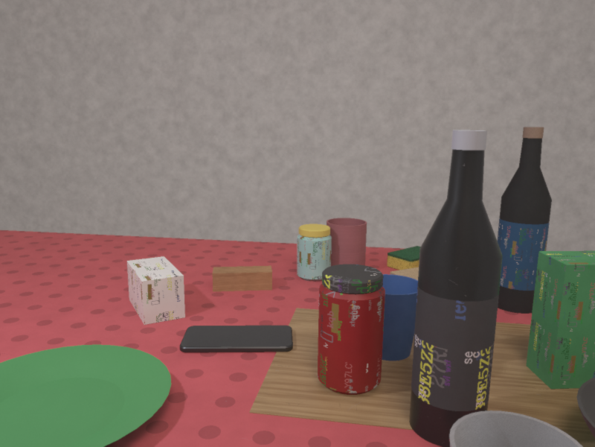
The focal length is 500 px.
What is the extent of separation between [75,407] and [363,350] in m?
0.32

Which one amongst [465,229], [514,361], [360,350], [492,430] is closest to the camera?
[492,430]

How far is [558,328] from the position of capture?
57.8 cm

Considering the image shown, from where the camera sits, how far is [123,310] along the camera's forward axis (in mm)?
824

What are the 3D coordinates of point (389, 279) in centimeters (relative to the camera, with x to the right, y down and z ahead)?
(12.9, 7.9, 70.8)

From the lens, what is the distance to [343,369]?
1.858 feet

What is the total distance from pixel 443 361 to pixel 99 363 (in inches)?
16.29

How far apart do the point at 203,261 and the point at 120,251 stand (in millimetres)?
221

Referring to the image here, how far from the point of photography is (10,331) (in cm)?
74.0

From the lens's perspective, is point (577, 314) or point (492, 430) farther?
point (577, 314)

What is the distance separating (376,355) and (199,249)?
72.0 centimetres

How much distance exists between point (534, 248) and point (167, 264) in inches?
23.49

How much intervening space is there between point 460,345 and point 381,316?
0.394ft

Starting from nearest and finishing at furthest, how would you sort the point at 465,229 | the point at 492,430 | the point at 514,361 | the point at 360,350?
the point at 492,430 < the point at 465,229 < the point at 360,350 < the point at 514,361

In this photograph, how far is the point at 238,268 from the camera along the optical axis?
0.94 meters

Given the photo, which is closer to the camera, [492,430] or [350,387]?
[492,430]

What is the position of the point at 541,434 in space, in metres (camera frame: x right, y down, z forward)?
(0.175, 0.152, 0.361)

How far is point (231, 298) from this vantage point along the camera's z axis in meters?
0.88

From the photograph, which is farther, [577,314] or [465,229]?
[577,314]

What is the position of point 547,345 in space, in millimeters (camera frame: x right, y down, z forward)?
(299, 145, 599)

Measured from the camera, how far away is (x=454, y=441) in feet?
1.11

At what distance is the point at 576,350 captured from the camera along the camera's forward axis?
1.920 feet

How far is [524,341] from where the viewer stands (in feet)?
2.37
